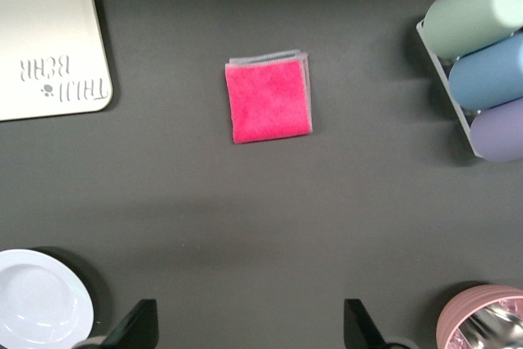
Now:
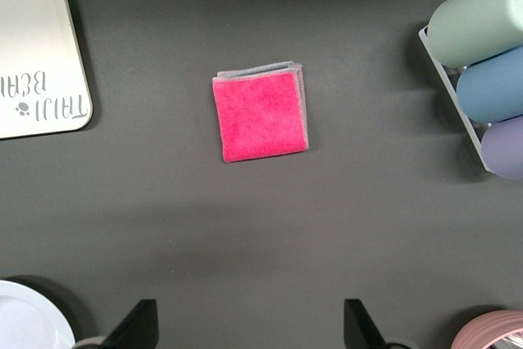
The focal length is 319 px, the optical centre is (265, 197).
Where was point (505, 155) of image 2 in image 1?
[490, 140]
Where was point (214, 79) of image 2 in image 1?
[226, 65]
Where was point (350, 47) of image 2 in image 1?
[353, 38]
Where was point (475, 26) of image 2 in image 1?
[465, 21]
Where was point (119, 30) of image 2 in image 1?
[139, 17]
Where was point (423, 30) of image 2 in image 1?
[420, 24]
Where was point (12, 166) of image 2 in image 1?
[37, 144]
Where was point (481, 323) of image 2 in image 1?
[466, 295]
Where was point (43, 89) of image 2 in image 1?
[67, 72]
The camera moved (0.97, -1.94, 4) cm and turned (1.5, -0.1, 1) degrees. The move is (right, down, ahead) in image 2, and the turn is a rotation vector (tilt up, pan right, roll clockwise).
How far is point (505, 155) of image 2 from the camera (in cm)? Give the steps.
In image 1: (490, 140)
Lens distortion: small
With the camera's turn undone = (490, 140) rotated by (-1.5, 0.1, -1) degrees = (489, 145)
Parallax in x = 489 - 505 = -16 px
Pixels from centre = 489 - 265 = 224 px
Depth = (focal length * move right - pixels from centre * move ahead) / parallax = (319 * 0.97 - 224 * 4) / (-16) = (309.43 - 896) / (-16) = -586.57 / (-16) = 36.7 cm
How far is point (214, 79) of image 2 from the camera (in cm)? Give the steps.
In image 1: (226, 65)
Lens distortion: small
With the camera's turn undone = (226, 65) rotated by (-1.5, 0.1, -1) degrees = (225, 75)
Parallax in x = 225 - 214 = 11 px
Pixels from centre = 225 - 265 = -40 px
Depth = (focal length * move right - pixels from centre * move ahead) / parallax = (319 * 0.97 - (-40) * 4) / 11 = (309.43 - (-160)) / 11 = 469.43 / 11 = 42.7 cm
